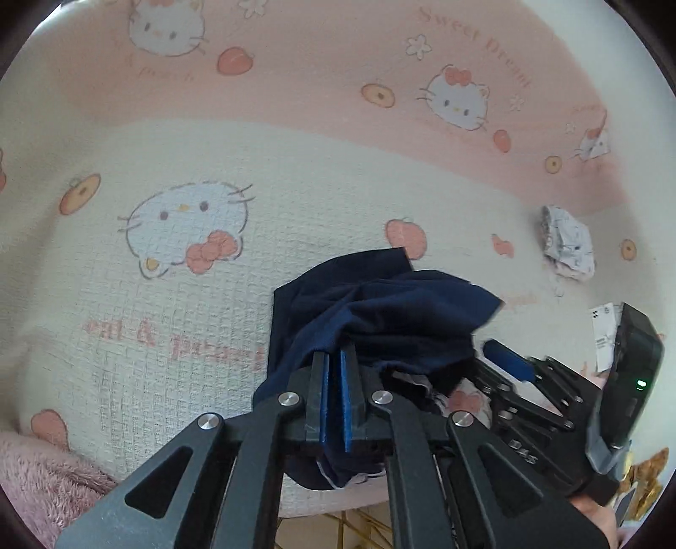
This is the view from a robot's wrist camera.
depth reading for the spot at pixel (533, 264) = 13.6 in.
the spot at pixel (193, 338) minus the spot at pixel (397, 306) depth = 2.0 in.
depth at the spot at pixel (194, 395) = 6.3 in.
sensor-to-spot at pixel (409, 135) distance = 14.5 in.
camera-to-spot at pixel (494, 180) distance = 16.1 in.
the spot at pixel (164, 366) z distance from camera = 6.3 in.
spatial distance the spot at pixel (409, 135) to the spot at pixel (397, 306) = 14.3 in.
